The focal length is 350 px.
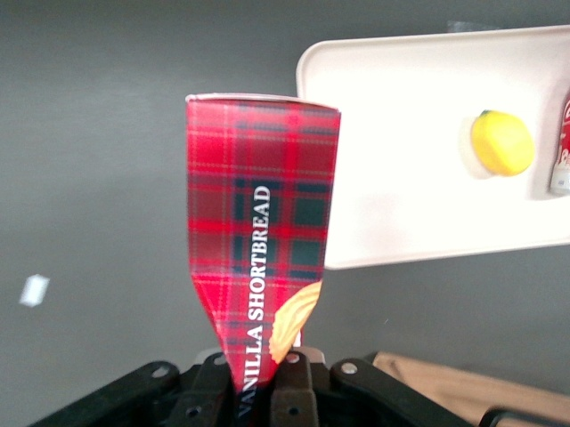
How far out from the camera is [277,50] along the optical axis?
1.257ft

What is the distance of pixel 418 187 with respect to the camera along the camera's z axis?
0.428 meters

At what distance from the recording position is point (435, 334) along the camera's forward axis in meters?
0.478

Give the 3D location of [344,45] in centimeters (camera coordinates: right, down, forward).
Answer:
(6.3, -19.3, 38.5)

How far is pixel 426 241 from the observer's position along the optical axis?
44.5 centimetres

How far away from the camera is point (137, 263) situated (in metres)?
0.421

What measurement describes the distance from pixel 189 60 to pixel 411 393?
38.7 cm

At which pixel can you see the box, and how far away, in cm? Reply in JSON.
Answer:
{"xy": [264, 237], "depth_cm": 9.1}

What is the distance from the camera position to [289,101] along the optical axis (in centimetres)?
8.3

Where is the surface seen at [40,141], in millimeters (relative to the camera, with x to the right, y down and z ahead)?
(-276, -85, 383)

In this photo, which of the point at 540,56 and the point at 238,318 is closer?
the point at 238,318

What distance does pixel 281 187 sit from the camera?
0.286ft

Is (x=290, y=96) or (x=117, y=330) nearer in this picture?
(x=290, y=96)

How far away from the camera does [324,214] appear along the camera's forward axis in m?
0.091

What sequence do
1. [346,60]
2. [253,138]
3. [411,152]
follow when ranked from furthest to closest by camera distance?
[411,152] > [346,60] > [253,138]

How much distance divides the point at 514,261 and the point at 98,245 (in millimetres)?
537

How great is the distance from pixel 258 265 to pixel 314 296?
0.019 m

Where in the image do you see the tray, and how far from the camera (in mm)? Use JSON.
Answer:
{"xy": [401, 151], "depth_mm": 417}

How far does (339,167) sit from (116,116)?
262mm
